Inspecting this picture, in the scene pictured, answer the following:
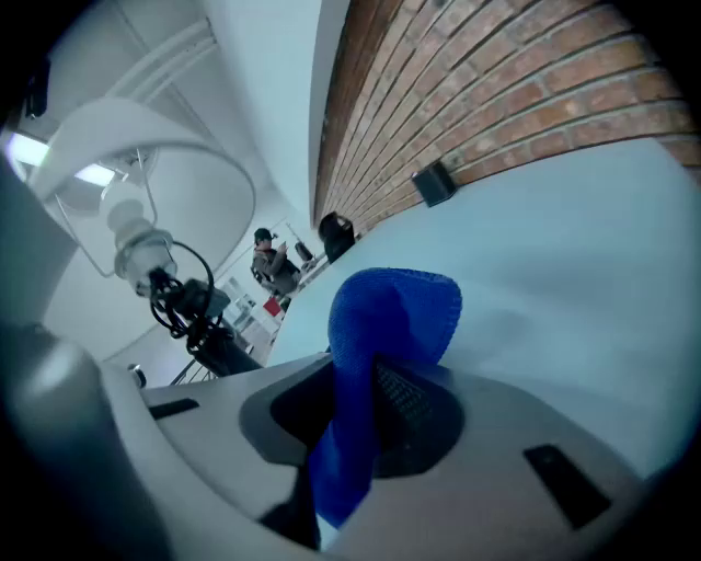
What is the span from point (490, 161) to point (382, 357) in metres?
0.583

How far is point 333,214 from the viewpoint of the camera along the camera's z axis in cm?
117.5

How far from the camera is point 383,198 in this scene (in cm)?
94.6

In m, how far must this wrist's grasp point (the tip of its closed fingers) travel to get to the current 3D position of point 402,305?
0.051

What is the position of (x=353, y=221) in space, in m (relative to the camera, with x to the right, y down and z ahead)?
(-0.006, -0.549, 1.671)

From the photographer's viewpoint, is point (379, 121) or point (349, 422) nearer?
point (349, 422)

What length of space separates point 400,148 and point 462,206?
0.414 meters

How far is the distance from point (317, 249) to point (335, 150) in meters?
3.653

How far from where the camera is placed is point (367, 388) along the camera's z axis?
3.42 inches

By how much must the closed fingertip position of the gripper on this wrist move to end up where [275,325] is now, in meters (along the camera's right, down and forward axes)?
(-2.098, 1.324, 4.010)

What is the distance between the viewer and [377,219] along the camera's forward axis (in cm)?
121.7

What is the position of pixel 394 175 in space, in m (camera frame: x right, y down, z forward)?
(0.200, -0.481, 0.726)

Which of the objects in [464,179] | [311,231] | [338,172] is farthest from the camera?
[311,231]

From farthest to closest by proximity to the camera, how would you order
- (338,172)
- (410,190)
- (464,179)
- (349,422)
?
(338,172) → (410,190) → (464,179) → (349,422)

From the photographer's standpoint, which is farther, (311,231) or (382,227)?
(311,231)

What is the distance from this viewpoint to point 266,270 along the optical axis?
1774 millimetres

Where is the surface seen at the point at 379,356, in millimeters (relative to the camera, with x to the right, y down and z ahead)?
(15, 48, 92)

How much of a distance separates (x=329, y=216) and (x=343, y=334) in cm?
115.0

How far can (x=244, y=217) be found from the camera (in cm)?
384.2

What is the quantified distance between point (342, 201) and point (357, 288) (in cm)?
159.3

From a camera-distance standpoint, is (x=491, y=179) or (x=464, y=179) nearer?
(x=491, y=179)

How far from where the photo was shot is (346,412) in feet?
0.277

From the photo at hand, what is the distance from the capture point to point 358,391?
86 millimetres

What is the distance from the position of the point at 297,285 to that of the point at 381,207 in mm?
1363

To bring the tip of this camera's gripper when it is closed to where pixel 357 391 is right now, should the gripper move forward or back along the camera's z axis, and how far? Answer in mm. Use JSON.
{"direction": "back", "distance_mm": 20}

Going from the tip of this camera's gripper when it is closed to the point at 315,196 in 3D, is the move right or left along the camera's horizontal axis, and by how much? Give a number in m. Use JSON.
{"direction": "left", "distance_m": 0.513}

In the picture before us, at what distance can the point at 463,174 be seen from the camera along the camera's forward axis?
0.444 meters
